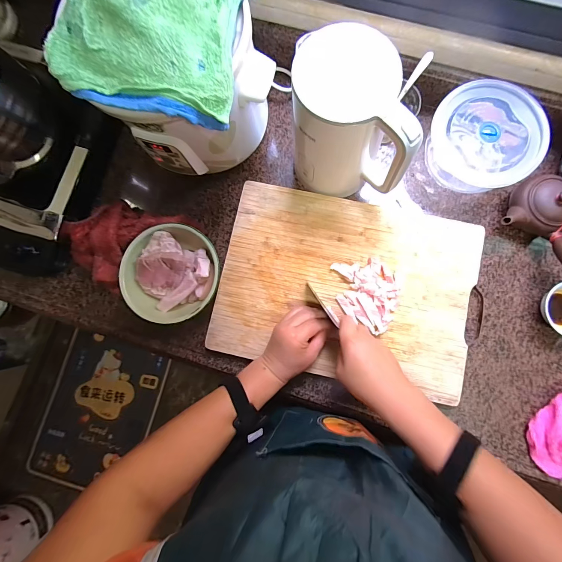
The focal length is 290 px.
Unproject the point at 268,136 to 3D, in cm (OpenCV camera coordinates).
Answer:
(-2.3, -29.0, 56.7)

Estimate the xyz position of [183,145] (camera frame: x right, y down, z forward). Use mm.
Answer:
(-151, -216, 461)

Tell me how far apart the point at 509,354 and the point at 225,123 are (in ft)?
1.926

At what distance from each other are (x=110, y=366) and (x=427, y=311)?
1.345 m

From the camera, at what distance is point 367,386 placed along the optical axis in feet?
1.233

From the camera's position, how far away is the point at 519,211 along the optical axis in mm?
459

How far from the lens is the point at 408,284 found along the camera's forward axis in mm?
499

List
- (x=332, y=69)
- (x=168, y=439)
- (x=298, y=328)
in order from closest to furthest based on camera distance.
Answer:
(x=332, y=69), (x=168, y=439), (x=298, y=328)

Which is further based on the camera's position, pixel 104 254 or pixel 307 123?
pixel 104 254

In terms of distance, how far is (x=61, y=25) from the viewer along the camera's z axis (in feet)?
1.188

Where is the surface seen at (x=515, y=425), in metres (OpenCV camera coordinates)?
(0.399, 0.242, 0.491)

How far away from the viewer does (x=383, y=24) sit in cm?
43.0

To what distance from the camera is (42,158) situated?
533 mm

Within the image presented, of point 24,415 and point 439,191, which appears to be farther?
point 24,415

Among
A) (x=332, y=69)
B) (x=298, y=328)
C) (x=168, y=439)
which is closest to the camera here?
(x=332, y=69)

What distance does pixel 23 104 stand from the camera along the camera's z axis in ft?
1.492

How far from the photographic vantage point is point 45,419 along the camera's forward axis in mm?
1350

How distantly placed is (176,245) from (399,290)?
400 mm

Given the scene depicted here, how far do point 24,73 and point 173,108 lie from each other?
1.190 ft

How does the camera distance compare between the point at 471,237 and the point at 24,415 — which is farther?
the point at 24,415

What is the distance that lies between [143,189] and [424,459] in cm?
80.7

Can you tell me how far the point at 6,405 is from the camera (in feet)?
4.140

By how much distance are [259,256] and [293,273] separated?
0.070 meters
